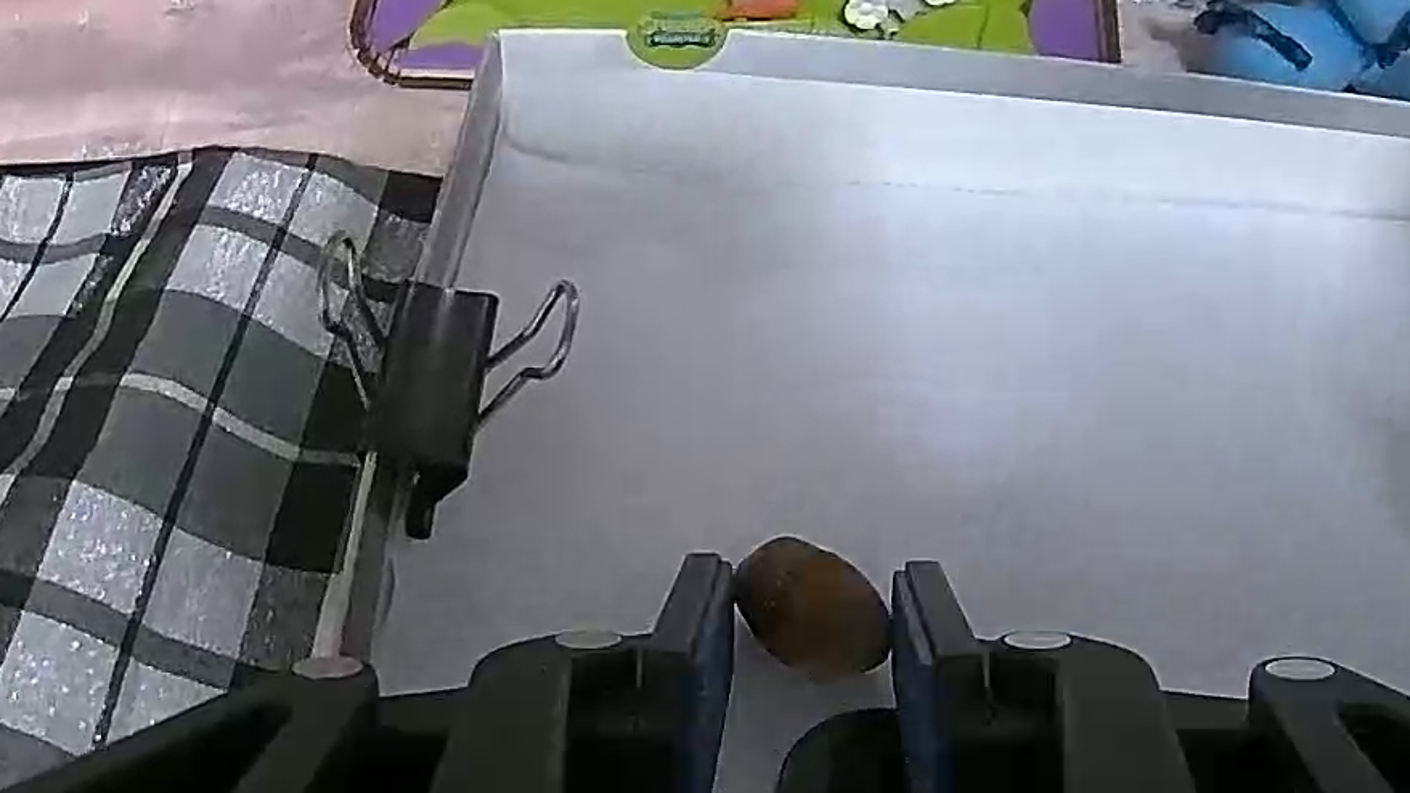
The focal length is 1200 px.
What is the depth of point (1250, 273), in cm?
24.3
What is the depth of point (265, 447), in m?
0.181
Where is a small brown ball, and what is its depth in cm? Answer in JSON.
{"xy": [815, 609], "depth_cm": 16.4}
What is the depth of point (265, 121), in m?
0.245
